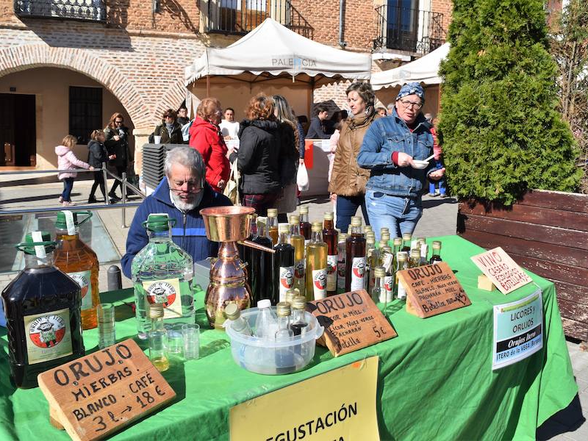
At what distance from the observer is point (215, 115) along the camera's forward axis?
226 inches

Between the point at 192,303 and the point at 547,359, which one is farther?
the point at 547,359

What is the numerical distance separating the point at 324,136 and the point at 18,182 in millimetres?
8517

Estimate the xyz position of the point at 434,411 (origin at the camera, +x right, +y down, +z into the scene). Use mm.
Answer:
(562, 762, 2201)

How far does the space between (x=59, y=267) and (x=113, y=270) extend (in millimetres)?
940

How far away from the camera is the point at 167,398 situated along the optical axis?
147 centimetres

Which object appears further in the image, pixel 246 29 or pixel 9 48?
pixel 246 29

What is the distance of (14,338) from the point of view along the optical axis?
1480mm

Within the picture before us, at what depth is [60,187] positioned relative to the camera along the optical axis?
46.3 ft

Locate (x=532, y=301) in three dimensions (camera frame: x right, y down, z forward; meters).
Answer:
(1.11, 0.38, 2.56)

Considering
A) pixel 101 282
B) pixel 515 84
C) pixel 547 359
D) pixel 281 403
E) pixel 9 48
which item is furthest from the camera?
pixel 9 48

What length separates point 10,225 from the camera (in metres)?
7.86

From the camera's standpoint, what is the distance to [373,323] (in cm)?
197

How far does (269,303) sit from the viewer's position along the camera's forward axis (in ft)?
5.70

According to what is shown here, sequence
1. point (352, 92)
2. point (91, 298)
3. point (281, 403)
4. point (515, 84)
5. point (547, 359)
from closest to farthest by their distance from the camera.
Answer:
point (281, 403)
point (91, 298)
point (547, 359)
point (515, 84)
point (352, 92)

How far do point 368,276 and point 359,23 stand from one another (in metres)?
15.9

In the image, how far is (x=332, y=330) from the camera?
6.07 feet

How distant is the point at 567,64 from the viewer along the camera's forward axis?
4422 mm

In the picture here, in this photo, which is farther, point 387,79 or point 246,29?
point 246,29

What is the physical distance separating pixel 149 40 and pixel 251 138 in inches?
410

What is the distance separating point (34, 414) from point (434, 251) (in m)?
1.81

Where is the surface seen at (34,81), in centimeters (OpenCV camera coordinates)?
(-743, -400, 1580)

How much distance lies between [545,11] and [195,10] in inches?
481
